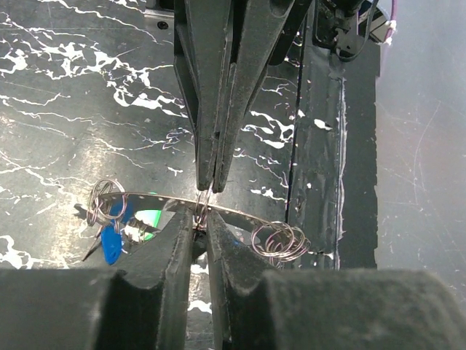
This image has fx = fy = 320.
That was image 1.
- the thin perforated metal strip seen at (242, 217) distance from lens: 335 millimeters.
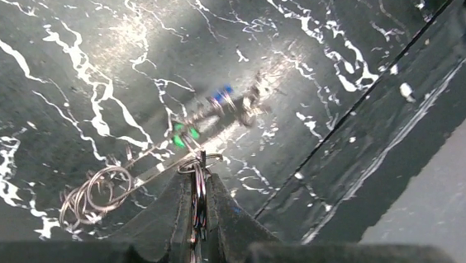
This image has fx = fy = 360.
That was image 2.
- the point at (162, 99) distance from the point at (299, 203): 193 millimeters.
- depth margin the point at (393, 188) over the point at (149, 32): 93 millimeters.
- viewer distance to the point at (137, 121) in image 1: 330 millimeters.
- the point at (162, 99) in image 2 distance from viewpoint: 357 millimeters.
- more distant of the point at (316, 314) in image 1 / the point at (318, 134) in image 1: The point at (318, 134) in image 1.
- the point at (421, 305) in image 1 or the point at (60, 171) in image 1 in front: The point at (421, 305) in image 1.
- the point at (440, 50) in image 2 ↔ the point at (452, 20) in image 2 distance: 40 millimeters.
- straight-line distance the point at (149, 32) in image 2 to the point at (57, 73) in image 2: 96 millimeters.
